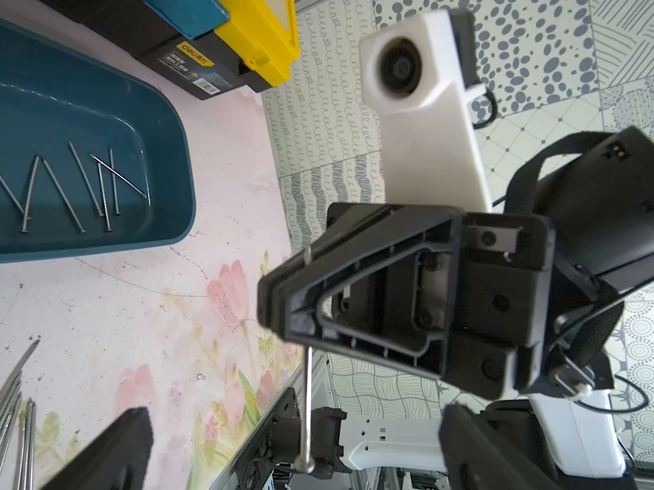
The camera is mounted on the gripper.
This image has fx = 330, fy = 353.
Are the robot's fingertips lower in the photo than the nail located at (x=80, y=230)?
Yes.
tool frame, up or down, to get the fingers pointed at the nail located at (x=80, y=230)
Down.
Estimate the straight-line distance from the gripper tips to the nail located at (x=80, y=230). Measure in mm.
About 322 millimetres.
